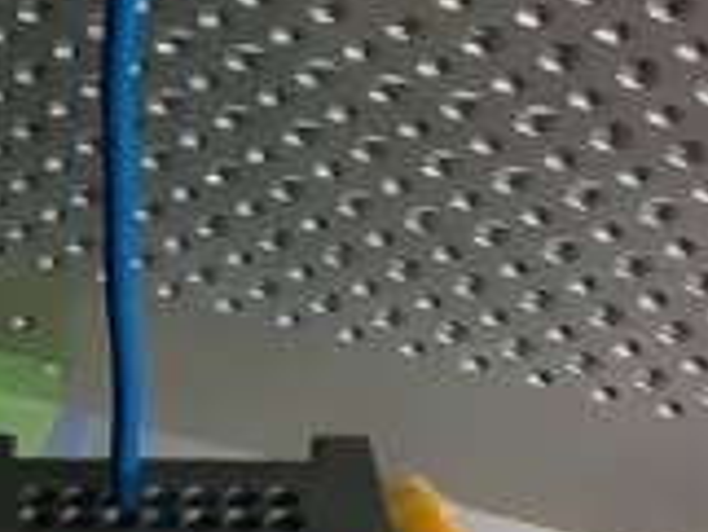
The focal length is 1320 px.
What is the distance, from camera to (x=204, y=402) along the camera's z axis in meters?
0.45

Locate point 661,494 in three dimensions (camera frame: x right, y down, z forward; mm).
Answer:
(98, 74, 446)

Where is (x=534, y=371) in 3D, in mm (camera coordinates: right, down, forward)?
(55, 33, 420)

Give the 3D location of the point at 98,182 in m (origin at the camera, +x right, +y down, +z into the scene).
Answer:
(-0.076, -0.025, 0.394)

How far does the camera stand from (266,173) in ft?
1.26

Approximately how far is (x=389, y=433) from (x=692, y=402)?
0.306 feet

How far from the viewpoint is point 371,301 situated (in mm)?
410

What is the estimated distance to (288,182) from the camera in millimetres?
391

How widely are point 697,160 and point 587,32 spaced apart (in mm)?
49

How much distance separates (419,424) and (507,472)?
34 mm

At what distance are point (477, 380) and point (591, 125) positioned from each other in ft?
0.32

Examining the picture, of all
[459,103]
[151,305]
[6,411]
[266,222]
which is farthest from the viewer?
[6,411]

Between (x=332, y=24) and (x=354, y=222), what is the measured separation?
0.210 feet

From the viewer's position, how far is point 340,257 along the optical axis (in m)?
0.41

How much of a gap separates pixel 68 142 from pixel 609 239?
0.16 meters

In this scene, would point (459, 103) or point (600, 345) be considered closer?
point (459, 103)

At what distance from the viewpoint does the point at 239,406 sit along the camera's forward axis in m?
0.44

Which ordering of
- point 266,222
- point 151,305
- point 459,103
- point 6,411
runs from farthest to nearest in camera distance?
point 6,411
point 151,305
point 266,222
point 459,103

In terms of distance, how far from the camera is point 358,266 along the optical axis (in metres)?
0.40

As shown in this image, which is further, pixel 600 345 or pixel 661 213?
pixel 600 345

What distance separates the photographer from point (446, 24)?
35.0cm

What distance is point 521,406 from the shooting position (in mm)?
430

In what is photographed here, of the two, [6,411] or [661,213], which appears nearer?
[661,213]
